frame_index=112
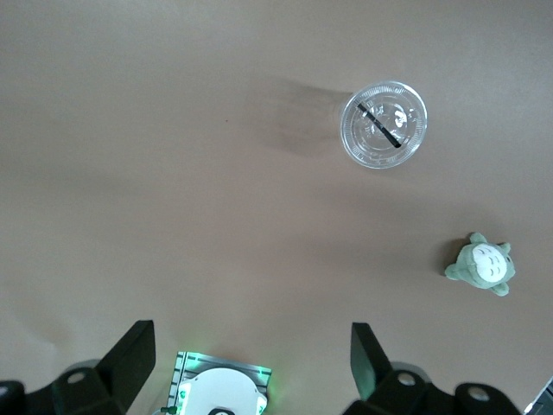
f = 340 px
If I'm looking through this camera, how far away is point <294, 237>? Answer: ~583 millimetres
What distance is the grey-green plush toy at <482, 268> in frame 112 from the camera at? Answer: ~533 millimetres
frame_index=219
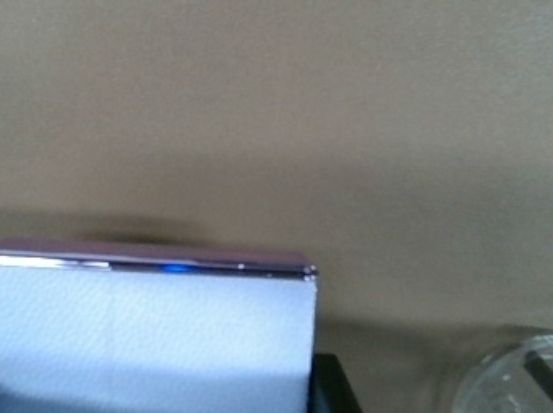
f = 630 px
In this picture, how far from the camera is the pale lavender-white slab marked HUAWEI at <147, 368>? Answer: ~135 millimetres
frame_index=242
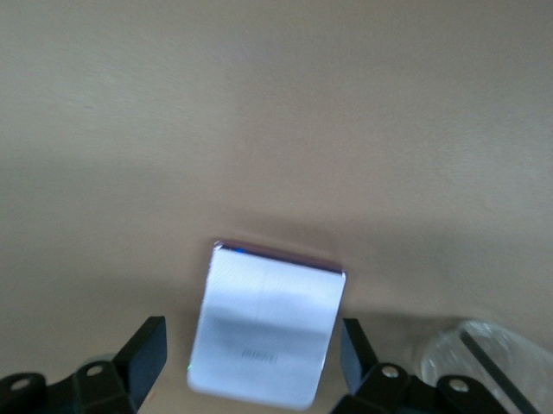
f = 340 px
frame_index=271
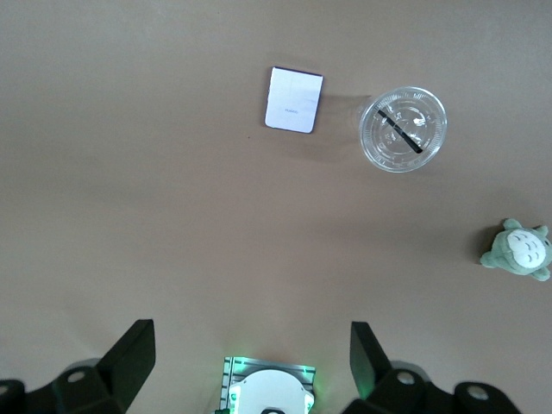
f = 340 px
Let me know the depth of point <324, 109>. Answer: ~512 millimetres
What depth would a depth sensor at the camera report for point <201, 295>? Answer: ~650 millimetres
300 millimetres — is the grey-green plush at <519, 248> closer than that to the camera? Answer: No
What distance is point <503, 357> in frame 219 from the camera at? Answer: ~210 millimetres
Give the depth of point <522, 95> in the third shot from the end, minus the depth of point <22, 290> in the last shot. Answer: -464 millimetres
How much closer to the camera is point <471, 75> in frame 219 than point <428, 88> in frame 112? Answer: 307 millimetres
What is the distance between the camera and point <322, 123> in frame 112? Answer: ~513 millimetres
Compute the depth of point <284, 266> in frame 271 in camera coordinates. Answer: ~620 millimetres
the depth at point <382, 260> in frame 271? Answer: ~608 millimetres
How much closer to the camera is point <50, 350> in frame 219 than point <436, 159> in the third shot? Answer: 56 millimetres
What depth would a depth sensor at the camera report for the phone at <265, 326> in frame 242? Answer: ~186 millimetres
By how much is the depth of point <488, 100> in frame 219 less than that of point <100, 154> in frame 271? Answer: 357 millimetres
